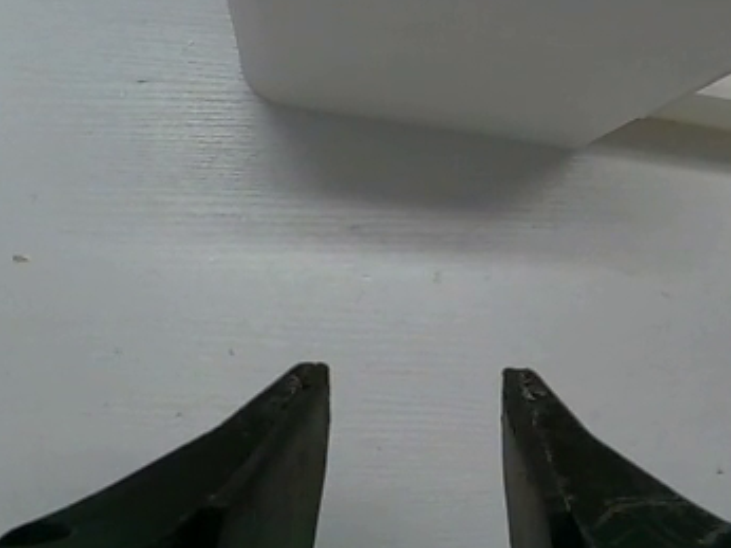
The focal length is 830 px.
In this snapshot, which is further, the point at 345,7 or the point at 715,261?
the point at 715,261

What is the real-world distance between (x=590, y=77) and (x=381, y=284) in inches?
6.19

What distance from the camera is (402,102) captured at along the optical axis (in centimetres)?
38.9

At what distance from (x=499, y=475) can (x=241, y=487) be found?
1.150 feet

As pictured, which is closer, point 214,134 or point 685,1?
point 685,1

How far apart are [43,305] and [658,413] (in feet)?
1.03

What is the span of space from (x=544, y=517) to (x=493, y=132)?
360 mm

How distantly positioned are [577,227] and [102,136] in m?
0.24

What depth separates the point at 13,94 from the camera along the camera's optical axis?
40.9 centimetres

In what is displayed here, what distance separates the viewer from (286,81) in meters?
0.38

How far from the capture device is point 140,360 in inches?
16.14

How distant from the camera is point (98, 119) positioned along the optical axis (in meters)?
0.41

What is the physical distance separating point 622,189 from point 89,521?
0.39 meters

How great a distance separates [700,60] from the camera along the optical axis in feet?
0.89

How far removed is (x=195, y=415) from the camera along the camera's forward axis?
411mm

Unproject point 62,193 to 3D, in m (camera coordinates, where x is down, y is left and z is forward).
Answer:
(-0.038, 0.143, 0.410)

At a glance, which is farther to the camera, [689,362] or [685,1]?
[689,362]

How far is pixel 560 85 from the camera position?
12.79 inches

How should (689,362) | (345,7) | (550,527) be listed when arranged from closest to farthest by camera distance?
(550,527) → (345,7) → (689,362)

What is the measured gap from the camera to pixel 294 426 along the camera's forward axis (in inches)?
4.65

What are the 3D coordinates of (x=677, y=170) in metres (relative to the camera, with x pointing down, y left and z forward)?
(-0.056, -0.169, 0.437)

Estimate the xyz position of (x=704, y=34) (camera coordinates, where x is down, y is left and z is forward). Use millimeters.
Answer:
(-74, -105, 249)

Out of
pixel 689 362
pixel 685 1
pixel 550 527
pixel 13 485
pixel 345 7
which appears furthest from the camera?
pixel 689 362
